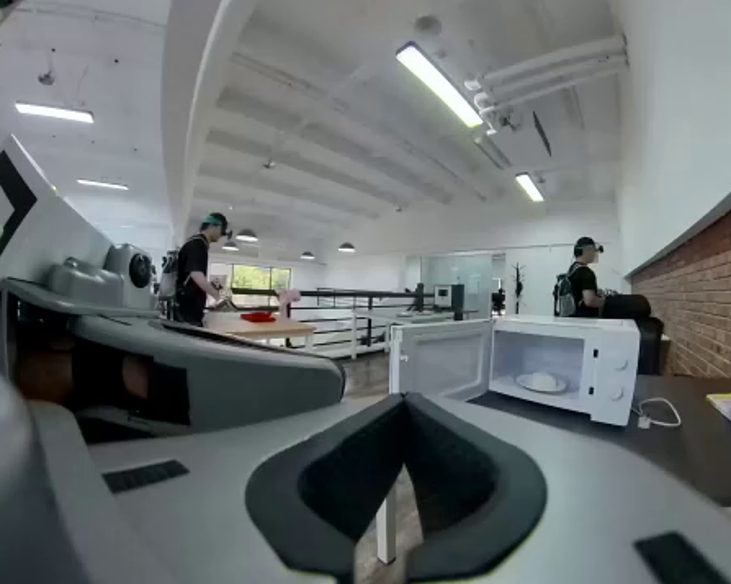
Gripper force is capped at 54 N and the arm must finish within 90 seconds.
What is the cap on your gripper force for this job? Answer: 54 N
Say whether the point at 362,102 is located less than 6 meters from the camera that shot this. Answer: yes
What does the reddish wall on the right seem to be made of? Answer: Brick
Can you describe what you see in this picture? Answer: Beyond my gripper, an open white microwave sits on a dark counter in a large white-ceilinged room, with two people wearing headgear and backpacks in the background.
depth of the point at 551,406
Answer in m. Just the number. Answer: 0.57
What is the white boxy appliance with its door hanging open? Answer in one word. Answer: Microwave
